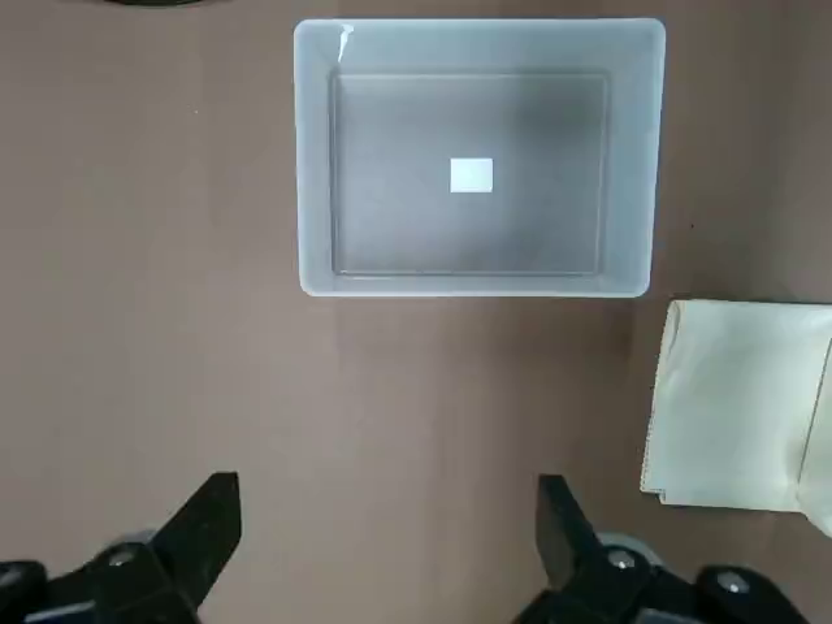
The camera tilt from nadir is 7 degrees.
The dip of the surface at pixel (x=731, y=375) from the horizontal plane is 2 degrees.
